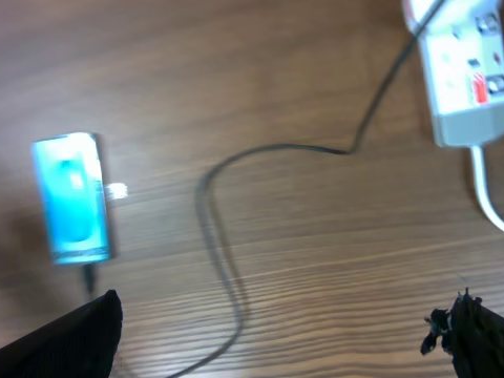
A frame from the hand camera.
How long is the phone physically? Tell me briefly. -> Maybe 146 millimetres.
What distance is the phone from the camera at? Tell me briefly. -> About 378 millimetres.
